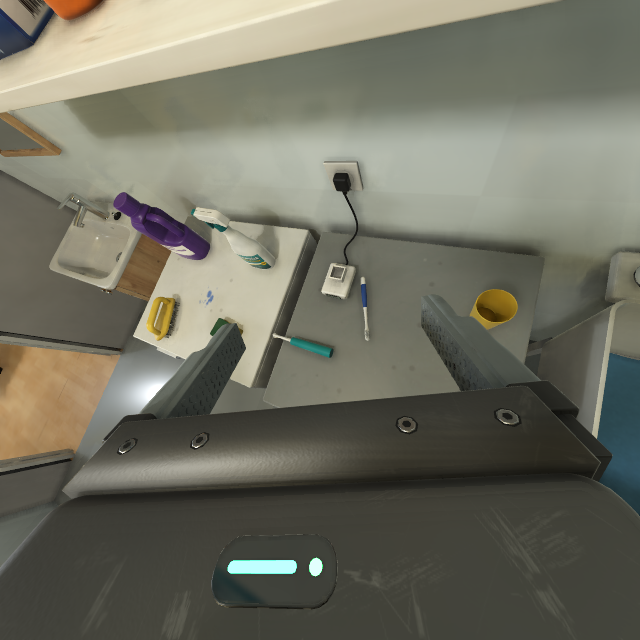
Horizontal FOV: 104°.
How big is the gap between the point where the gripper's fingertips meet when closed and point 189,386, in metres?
0.080

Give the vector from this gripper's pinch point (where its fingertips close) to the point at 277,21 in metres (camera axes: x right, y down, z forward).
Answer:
(-0.032, -0.195, 0.007)

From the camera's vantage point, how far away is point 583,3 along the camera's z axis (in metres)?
0.260

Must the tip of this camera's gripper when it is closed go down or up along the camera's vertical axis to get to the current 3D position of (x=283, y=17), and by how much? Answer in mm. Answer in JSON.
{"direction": "up", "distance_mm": 194}

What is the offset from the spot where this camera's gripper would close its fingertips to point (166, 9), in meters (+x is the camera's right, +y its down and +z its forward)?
(-0.137, -0.272, 0.063)

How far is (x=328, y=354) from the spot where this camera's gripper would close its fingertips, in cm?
53.4

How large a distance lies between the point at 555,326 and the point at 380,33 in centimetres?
129.2

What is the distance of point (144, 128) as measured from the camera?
67.3 centimetres

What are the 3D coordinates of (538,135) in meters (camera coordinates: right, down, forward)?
(0.342, -0.288, 0.388)

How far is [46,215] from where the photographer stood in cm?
161.0

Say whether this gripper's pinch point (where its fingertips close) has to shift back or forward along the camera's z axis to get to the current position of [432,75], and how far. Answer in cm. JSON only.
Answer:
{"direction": "forward", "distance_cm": 20.7}

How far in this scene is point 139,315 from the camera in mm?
2270

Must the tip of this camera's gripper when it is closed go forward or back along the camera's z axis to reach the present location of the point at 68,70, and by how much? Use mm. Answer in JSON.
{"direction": "forward", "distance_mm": 105}

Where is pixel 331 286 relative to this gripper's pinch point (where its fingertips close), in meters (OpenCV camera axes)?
(0.029, -0.100, 0.572)

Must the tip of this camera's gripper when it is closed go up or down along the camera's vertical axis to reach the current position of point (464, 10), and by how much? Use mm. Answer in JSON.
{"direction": "up", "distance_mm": 165}

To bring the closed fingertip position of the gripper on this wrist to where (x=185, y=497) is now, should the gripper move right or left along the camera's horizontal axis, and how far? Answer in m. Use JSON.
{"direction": "left", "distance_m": 0.031}

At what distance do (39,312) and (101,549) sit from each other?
2491 mm

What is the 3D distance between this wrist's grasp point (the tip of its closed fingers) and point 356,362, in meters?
0.542

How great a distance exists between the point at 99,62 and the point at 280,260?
0.618 metres

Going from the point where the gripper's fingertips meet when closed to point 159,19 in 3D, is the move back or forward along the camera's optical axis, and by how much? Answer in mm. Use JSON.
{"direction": "forward", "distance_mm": 62}
